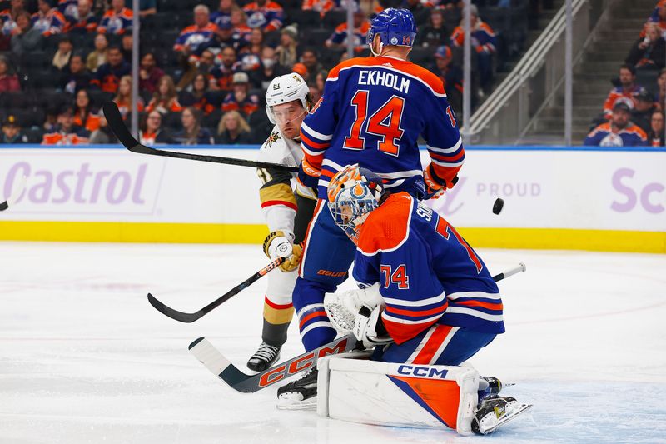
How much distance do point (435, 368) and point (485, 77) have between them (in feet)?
34.7

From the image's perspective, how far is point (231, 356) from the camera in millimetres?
8328

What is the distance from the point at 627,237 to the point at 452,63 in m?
2.03

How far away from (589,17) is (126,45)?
157 inches

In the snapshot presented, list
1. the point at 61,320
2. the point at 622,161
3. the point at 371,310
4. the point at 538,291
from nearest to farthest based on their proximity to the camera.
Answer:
the point at 371,310
the point at 61,320
the point at 538,291
the point at 622,161

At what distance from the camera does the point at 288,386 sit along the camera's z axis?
22.2 feet

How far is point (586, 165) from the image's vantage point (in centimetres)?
1584

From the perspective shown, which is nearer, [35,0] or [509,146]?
[509,146]

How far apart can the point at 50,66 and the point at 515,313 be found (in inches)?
350

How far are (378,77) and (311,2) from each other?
11546 mm

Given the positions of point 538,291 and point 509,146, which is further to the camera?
point 509,146

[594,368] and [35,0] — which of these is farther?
[35,0]

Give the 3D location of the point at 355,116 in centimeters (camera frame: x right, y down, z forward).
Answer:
(7, -33, 670)

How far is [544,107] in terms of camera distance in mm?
16156

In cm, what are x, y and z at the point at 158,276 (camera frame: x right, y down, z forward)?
(-105, 33, 1312)

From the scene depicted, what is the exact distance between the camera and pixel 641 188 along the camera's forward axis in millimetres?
15477

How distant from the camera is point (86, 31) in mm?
18609

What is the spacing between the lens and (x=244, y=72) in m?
17.8

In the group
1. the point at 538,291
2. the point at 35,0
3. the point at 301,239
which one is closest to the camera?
the point at 301,239

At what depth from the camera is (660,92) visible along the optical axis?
15.4 meters

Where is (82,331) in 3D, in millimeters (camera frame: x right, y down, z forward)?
(-1089, 473, 9414)

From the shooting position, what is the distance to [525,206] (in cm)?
1597

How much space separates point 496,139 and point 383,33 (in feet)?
31.2
